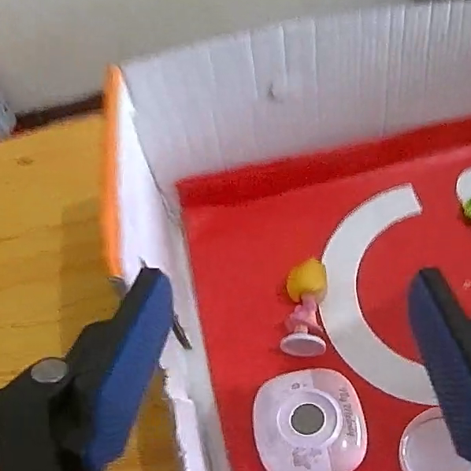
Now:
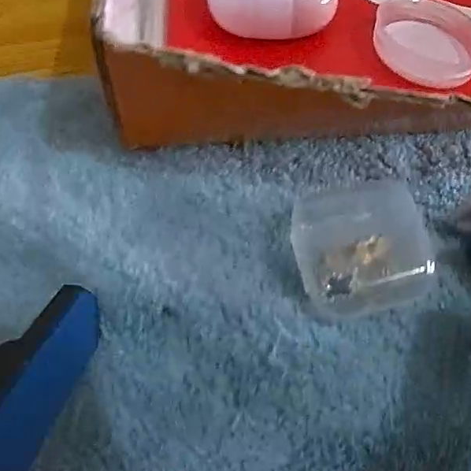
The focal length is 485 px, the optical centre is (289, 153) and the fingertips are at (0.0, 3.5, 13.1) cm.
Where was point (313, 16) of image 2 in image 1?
[349, 459]
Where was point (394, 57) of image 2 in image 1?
out of view
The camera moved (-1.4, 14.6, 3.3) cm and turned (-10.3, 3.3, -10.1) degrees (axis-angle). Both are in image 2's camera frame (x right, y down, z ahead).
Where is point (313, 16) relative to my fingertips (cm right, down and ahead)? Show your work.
In image 1: (349, 459)
Lens distortion: too large to triangulate
Depth by eye ≈ 15.9 cm
Right of the camera = (x - centre x) · depth / focal length = (313 - 289) · 15.9 / 485 = 0.8 cm
Down from the camera = (y - centre y) · depth / focal length = (16 - 153) · 15.9 / 485 = -4.5 cm
Offset = (right, down, depth) - fingertips = (0.8, -4.5, 15.9) - (0.0, 3.5, 13.1) = (0.8, -8.0, 2.8) cm
Between the fingers? no
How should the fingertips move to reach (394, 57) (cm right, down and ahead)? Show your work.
In image 1: out of view, so can't triangulate
Depth by eye ≈ 16.2 cm
Right of the camera = (x - centre x) · depth / focal length = (394 - 289) · 16.2 / 485 = 3.5 cm
Down from the camera = (y - centre y) · depth / focal length = (57 - 153) · 16.2 / 485 = -3.2 cm
Offset = (right, down, depth) - fingertips = (3.5, -3.2, 16.2) - (0.0, 3.5, 13.1) = (3.5, -6.7, 3.1) cm
Between the fingers? no
